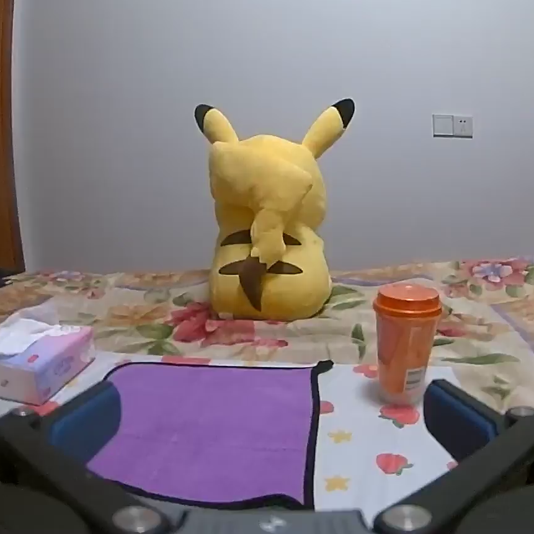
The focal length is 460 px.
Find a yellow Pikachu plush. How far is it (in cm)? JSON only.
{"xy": [267, 184], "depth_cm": 80.9}
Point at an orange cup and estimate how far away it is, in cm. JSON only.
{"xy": [408, 310], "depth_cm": 49.8}
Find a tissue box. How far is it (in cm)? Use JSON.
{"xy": [32, 374], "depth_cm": 51.3}
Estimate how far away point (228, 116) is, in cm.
179.7
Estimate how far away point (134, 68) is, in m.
1.773
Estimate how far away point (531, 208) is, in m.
1.747
